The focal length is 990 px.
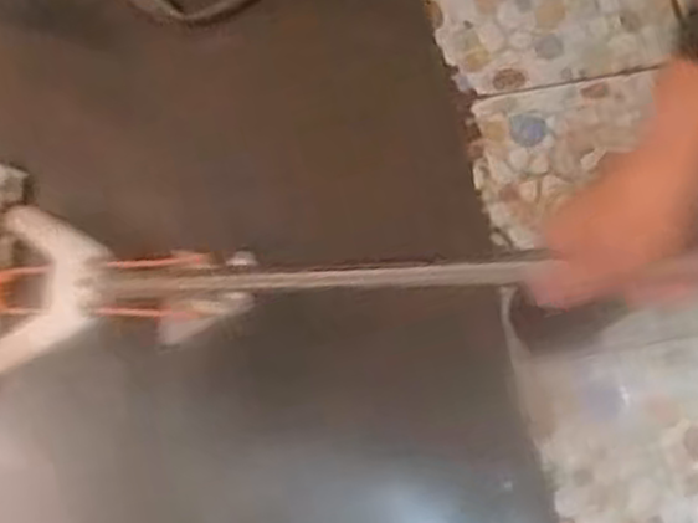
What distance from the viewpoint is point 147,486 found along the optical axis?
97.3cm

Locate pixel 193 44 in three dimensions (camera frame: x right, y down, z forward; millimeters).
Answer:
(-176, -245, 1082)

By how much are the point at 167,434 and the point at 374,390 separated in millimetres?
212

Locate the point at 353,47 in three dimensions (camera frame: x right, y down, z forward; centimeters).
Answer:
(0.4, -24.5, 111.6)

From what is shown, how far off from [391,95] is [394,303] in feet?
0.813

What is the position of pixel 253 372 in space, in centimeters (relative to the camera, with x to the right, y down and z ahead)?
(-9.8, 10.9, 99.9)

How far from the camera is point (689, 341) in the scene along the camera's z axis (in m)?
1.050

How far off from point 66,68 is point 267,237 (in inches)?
11.44

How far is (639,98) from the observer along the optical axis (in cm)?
110.4

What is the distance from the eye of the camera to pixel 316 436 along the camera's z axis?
100.9cm

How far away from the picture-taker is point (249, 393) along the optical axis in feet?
3.274

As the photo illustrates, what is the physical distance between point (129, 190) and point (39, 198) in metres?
0.096

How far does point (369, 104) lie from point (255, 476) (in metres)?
0.419

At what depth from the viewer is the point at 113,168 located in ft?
3.401

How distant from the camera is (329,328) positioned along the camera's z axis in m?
1.012

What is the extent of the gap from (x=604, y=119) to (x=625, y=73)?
63mm

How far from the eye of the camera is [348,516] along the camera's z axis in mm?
1008

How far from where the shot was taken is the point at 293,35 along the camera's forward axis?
1.109 metres
